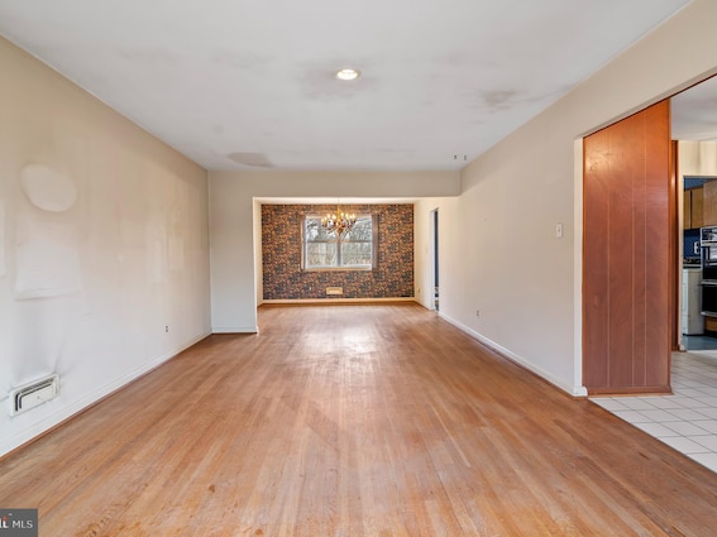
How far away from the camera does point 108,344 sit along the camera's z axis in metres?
3.22

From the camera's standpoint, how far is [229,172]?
573 centimetres

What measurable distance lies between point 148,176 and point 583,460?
4403 millimetres

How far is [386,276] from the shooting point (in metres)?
10.1

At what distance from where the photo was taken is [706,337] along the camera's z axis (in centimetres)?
520

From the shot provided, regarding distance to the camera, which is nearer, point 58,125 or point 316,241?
point 58,125

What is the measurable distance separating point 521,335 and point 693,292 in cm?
316

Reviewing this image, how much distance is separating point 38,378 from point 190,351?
7.61ft

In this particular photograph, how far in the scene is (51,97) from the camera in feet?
8.60

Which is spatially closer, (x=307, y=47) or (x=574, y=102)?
(x=307, y=47)

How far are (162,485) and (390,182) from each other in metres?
4.91

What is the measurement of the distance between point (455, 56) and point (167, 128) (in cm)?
289

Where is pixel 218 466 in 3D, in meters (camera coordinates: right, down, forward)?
(-0.77, 1.10, 2.09)

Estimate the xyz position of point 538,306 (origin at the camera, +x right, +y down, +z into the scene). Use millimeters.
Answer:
(1729, 365, 3669)

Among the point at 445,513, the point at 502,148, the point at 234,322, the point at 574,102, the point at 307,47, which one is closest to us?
the point at 445,513

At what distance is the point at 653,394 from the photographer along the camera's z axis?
3136 millimetres

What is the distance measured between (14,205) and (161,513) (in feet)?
6.57

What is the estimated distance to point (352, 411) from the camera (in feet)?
9.32

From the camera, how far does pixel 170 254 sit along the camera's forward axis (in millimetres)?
4427

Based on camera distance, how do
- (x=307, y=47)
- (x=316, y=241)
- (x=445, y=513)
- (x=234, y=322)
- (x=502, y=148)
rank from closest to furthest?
(x=445, y=513) → (x=307, y=47) → (x=502, y=148) → (x=234, y=322) → (x=316, y=241)

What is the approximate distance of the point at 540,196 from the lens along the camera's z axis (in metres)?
3.60

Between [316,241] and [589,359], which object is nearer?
[589,359]

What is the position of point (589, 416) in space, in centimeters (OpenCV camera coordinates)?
(165, 106, 273)
